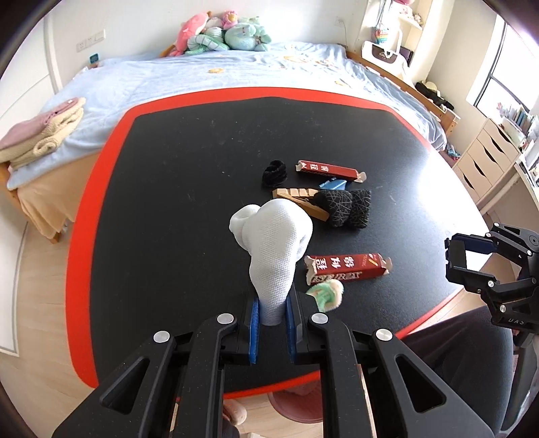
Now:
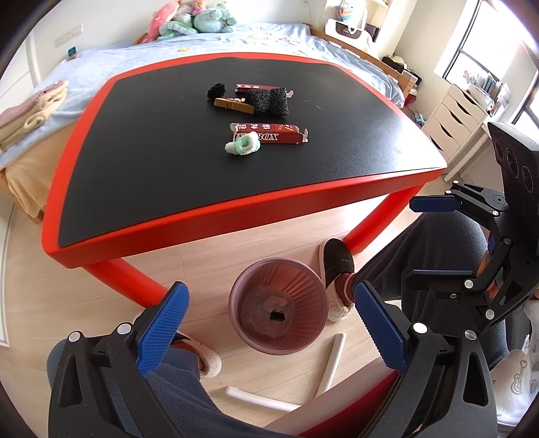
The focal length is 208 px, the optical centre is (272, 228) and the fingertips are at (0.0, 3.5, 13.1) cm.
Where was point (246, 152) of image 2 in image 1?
[329, 309]
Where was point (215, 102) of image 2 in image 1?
[274, 194]
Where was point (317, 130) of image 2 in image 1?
[394, 243]
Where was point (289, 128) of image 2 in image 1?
[373, 262]
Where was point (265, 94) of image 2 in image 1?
[347, 202]
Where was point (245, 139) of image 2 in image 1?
[329, 295]
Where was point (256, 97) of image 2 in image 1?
[336, 207]
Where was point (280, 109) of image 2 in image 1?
[361, 221]
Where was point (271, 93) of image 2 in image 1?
[354, 201]
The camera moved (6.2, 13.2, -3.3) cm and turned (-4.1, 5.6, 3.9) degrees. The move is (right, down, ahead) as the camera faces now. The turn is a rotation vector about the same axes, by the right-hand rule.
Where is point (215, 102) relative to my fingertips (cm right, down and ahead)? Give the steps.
Same point in image 1: (274, 194)
Lens distortion: too large to triangulate
Estimated depth ≈ 24.9 cm
Right of the camera ≈ -8.0 cm
Down from the camera ≈ -17.9 cm
From the fingertips = (right, down, depth) − fingertips = (-8.0, -17.9, 24.9) − (0.0, 3.5, 13.1) = (-8.0, -21.4, 11.8) cm
Between the fingers? no
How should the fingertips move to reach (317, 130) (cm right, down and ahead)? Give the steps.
Same point in image 1: (394, 243)
Lens distortion: too large to triangulate
Estimated depth ≈ 26.4 cm
Right of the camera ≈ 6.3 cm
Down from the camera ≈ -13.8 cm
From the fingertips = (right, down, depth) − fingertips = (6.3, -13.8, 26.4) − (0.0, 3.5, 13.1) = (6.3, -17.3, 13.3) cm
Between the fingers? no
